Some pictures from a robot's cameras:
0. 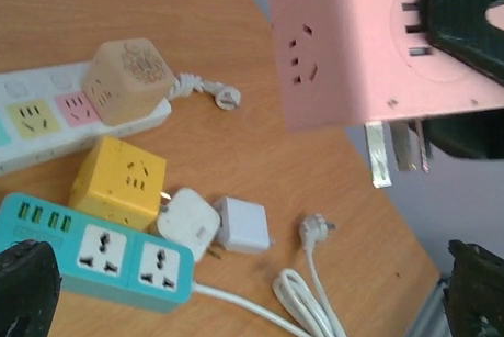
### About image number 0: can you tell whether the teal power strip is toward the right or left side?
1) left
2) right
1

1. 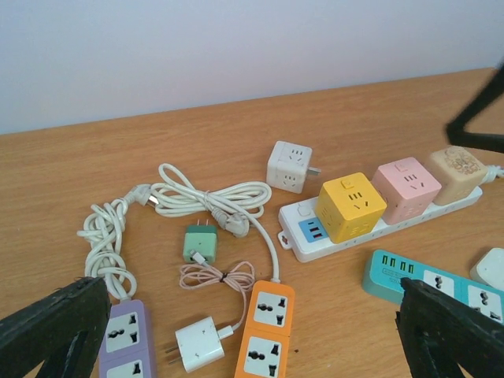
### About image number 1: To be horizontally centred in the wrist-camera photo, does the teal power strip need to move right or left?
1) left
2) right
1

